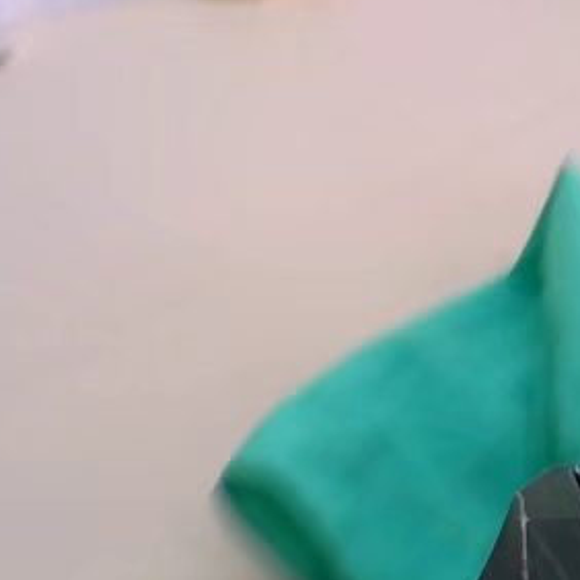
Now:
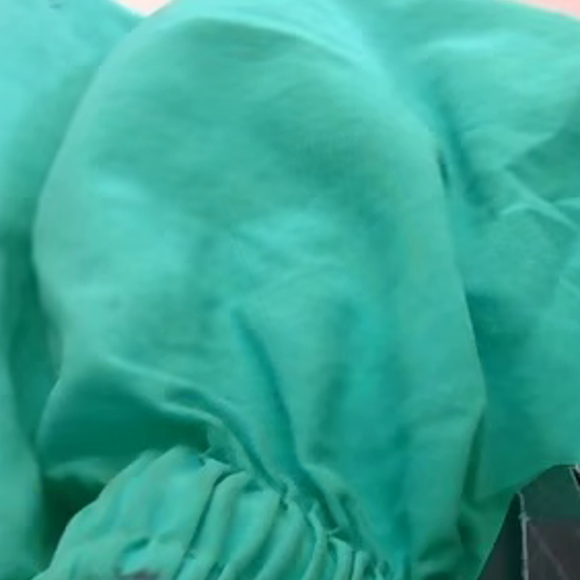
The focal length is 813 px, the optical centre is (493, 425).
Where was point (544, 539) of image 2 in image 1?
on the gripper
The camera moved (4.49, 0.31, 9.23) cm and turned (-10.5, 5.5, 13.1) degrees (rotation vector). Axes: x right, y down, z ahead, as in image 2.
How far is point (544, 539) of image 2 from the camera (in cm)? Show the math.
In image 1: it moves with the camera, so can't triangulate
Estimated depth ≈ 7.0 cm
